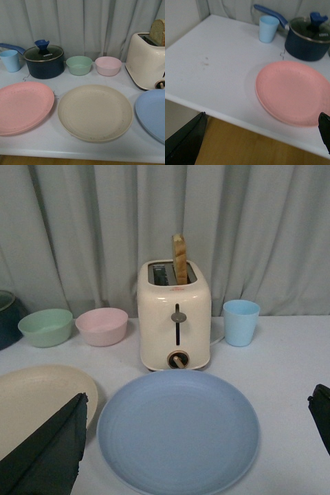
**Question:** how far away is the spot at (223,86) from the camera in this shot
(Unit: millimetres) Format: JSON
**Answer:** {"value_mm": 406}

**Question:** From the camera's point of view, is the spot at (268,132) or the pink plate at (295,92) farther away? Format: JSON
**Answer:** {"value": "pink plate at (295,92)"}

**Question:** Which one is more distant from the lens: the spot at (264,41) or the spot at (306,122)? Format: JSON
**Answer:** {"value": "spot at (264,41)"}

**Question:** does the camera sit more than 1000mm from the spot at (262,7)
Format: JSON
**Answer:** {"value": false}

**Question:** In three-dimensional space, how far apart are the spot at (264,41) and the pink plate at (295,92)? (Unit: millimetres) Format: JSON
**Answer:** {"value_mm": 261}

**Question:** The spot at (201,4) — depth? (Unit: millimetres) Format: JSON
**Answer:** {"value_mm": 608}

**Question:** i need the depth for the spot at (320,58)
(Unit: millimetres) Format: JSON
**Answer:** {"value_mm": 525}

